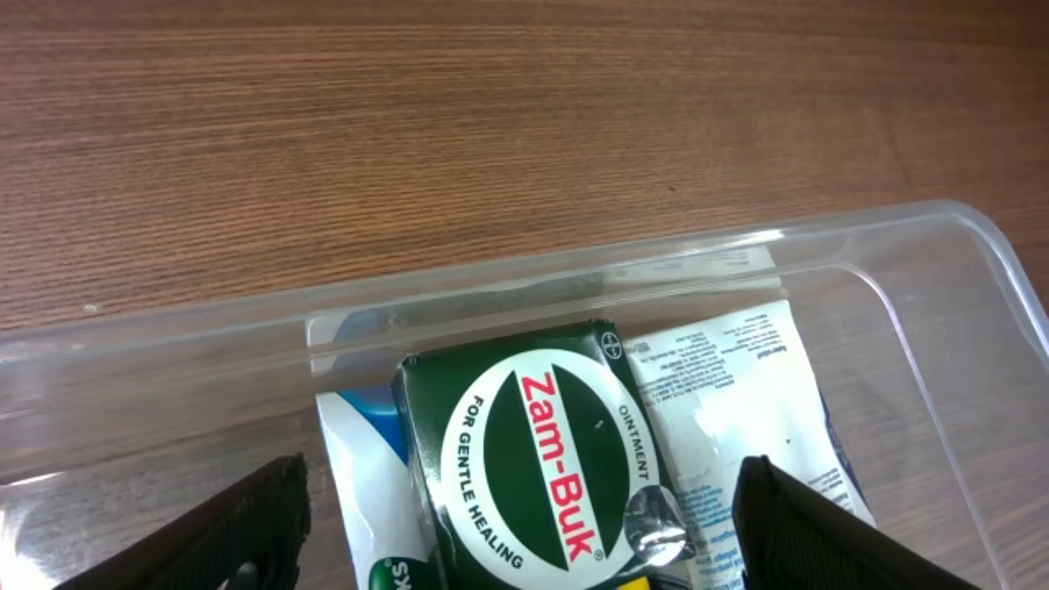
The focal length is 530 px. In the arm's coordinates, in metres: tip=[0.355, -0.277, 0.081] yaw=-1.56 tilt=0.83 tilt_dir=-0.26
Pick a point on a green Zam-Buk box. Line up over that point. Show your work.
Green Zam-Buk box: pixel (544, 482)
Going straight down, the gripper lands at: (483, 482)
Gap right in the picture ≈ 0.015 m
Gap up in the picture ≈ 0.000 m
Picture right, in the arm's axes = (cos(yaw), sin(yaw)) = (cos(-1.56), sin(-1.56)) = (0.011, -1.000)
Picture up, in the arm's axes = (-sin(yaw), cos(yaw)) = (1.000, 0.011)
Move = gap right · picture right + gap up · picture up = 0.015 · (0.011, -1.000) + 0.000 · (1.000, 0.011) = (0.000, -0.015) m
Goal = tip + move = (0.355, -0.277) + (0.000, -0.015) = (0.355, -0.292) m
Distance to move = √(0.000² + (-0.015)²) = 0.015 m
Lined up already (within 0.02 m)? 0.015 < 0.02, so yes
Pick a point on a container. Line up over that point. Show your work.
Container: pixel (158, 400)
Going straight down, the gripper lands at: (483, 482)
Gap right in the picture ≈ -0.090 m
Gap up in the picture ≈ 0.022 m
Picture right, in the arm's axes = (cos(yaw), sin(yaw)) = (cos(-1.56), sin(-1.56)) = (0.011, -1.000)
Picture up, in the arm's axes = (-sin(yaw), cos(yaw)) = (1.000, 0.011)
Move = gap right · picture right + gap up · picture up = -0.090 · (0.011, -1.000) + 0.022 · (1.000, 0.011) = (0.021, 0.090) m
Goal = tip + move = (0.355, -0.277) + (0.021, 0.090) = (0.376, -0.187) m
Distance to move = √(0.021² + 0.090²) = 0.092 m
Lined up already (within 0.02 m)? 0.092 ≥ 0.02, so no
